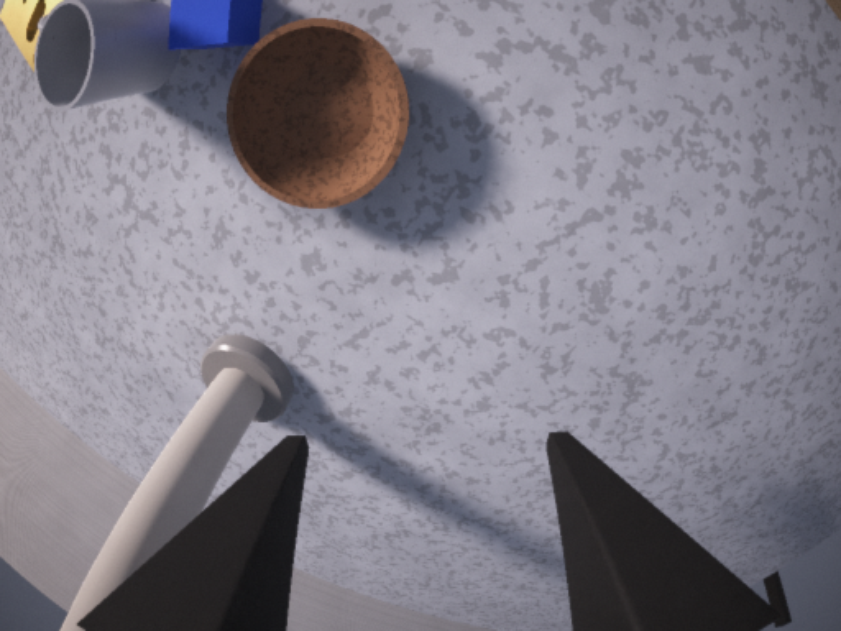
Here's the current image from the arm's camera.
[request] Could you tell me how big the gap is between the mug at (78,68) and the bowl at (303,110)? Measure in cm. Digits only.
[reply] 6.9
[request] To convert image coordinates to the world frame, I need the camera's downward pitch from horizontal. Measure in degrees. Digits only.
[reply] 57
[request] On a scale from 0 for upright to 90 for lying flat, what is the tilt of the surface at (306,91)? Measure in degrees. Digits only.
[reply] 90
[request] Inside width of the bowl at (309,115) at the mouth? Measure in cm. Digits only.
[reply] 10.0
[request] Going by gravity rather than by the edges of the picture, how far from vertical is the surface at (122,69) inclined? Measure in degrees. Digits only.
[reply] 0
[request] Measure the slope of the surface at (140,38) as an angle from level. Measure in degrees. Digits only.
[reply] 90
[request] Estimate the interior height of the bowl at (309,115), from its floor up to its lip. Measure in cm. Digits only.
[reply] 2.6
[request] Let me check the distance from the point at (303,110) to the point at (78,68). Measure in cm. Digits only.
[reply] 17.6
